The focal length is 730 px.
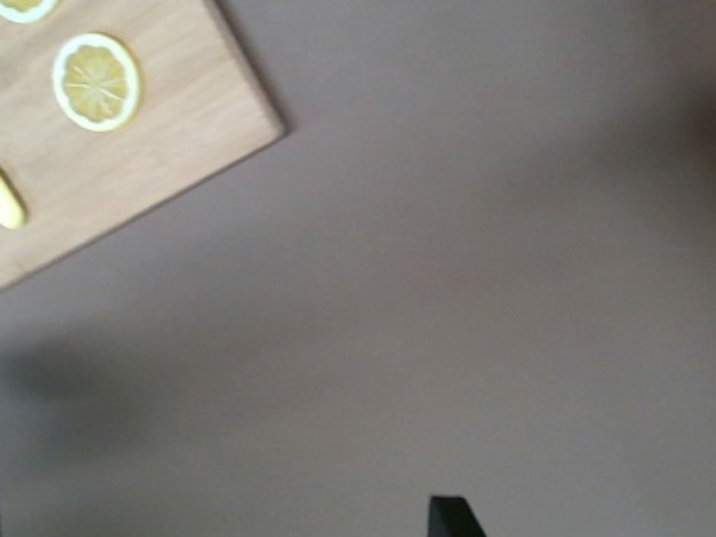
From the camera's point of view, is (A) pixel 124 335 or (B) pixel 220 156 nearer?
(B) pixel 220 156

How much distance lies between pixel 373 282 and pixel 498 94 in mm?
135

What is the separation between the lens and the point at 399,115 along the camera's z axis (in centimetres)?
41.5

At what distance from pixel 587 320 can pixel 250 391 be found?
0.224 m

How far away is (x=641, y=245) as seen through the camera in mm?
418

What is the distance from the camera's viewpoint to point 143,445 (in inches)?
21.53

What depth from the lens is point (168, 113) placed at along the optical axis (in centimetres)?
42.8

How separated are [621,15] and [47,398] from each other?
1.546ft

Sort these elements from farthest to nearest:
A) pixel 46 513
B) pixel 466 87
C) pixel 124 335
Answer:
pixel 46 513
pixel 124 335
pixel 466 87

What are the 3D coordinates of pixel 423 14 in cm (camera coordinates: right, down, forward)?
(3.4, -13.6, 39.1)

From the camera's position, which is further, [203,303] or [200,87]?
[203,303]

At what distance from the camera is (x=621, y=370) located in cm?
44.9

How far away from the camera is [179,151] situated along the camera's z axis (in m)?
0.436

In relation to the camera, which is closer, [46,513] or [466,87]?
[466,87]

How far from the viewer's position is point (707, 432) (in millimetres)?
454

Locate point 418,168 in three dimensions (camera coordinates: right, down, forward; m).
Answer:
(0.034, -0.058, 0.425)

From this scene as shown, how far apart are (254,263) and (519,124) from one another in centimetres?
18.3

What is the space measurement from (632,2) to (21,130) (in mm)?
366

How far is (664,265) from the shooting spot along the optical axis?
421mm

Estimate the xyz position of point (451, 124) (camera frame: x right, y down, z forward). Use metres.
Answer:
(0.051, -0.080, 0.411)

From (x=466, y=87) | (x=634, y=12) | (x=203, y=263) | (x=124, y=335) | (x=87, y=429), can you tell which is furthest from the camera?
(x=87, y=429)

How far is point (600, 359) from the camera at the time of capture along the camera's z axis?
1.472ft

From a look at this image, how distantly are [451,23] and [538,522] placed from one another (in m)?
0.326
